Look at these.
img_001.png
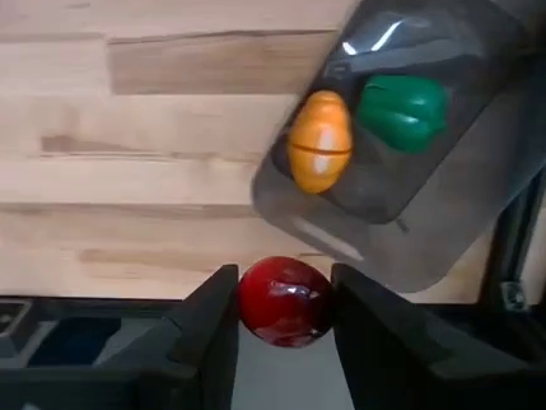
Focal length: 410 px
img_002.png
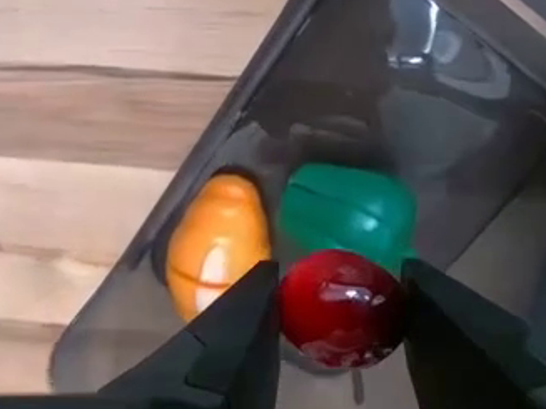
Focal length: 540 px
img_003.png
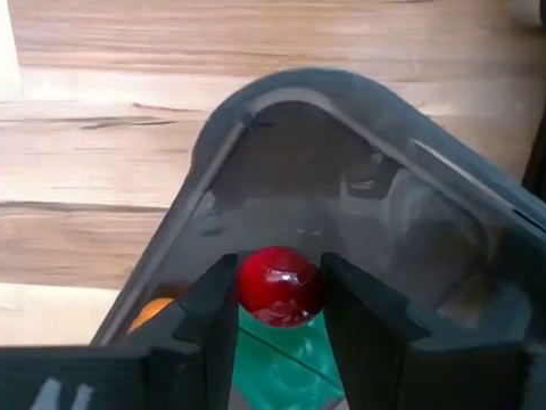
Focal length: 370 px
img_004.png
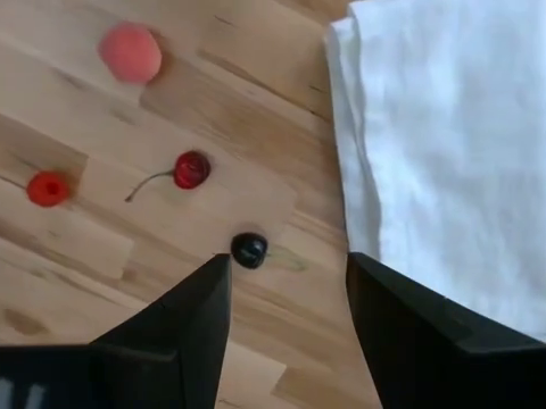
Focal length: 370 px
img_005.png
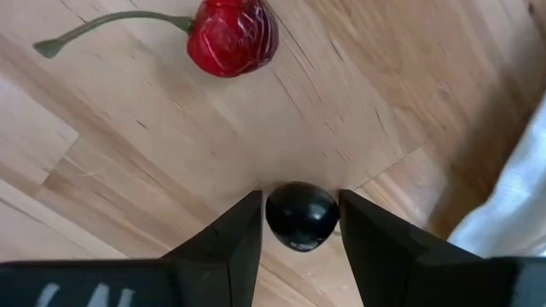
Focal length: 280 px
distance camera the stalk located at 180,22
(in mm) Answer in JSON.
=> {"value_mm": 81}
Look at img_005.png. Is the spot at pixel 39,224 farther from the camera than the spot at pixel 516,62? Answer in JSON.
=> {"value": true}
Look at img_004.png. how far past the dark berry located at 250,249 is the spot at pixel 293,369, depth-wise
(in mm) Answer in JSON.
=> {"value_mm": 52}
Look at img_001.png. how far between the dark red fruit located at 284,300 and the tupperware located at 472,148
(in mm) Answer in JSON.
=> {"value_mm": 283}
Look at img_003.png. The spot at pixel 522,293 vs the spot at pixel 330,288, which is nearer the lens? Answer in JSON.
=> {"value": "spot at pixel 330,288"}
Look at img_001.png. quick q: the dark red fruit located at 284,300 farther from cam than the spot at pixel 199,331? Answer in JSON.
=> {"value": true}
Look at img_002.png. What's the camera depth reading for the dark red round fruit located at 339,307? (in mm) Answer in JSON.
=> {"value_mm": 91}
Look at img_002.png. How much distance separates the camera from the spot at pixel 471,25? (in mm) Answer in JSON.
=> {"value_mm": 212}
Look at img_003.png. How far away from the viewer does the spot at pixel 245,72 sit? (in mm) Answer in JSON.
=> {"value_mm": 141}
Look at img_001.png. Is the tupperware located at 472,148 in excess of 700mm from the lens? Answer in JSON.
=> {"value": false}
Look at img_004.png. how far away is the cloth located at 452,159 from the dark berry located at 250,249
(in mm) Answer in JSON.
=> {"value_mm": 133}
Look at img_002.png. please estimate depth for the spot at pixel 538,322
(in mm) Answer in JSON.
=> {"value_mm": 261}
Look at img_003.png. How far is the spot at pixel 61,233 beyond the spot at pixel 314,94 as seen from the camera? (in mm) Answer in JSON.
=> {"value_mm": 21}
